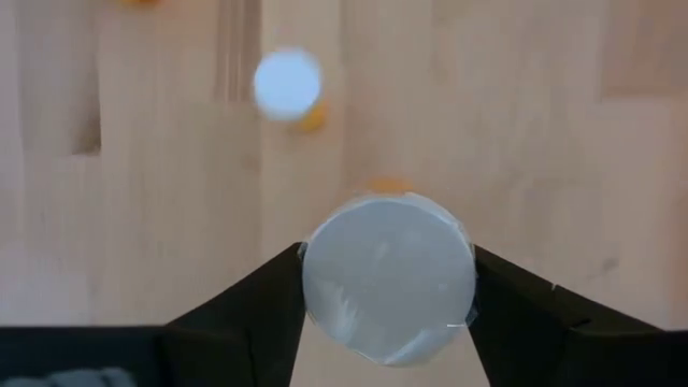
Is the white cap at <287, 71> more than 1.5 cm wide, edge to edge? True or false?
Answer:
true
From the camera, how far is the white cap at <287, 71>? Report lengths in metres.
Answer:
0.133
